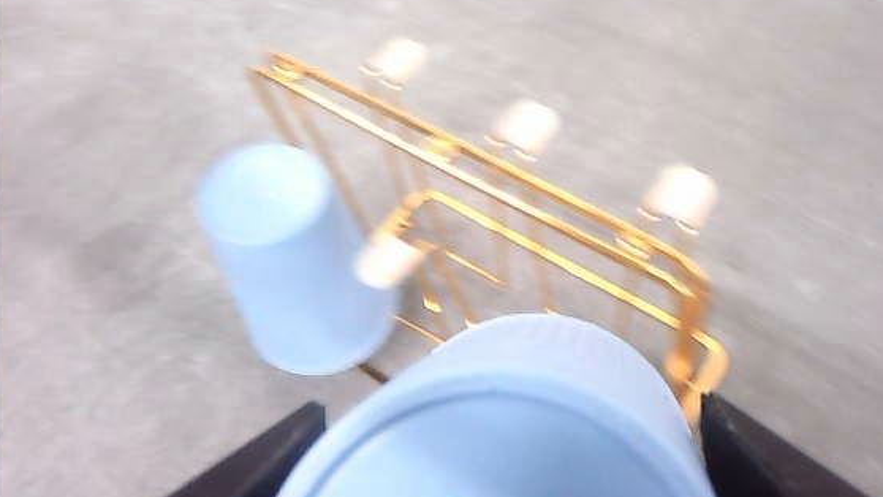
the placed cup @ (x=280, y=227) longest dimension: 0.13 m
